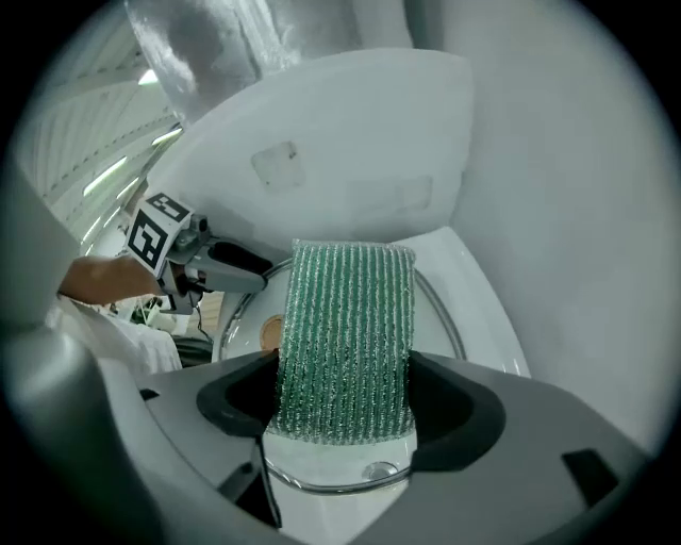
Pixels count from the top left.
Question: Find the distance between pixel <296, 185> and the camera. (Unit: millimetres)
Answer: 192 millimetres

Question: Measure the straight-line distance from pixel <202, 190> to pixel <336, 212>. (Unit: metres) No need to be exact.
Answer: 0.20 metres

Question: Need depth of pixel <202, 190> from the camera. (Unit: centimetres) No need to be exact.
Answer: 17 centimetres

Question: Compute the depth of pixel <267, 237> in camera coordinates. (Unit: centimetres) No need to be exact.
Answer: 26 centimetres

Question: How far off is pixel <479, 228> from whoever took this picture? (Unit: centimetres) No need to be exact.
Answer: 19 centimetres

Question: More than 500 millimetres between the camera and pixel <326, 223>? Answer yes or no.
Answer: no

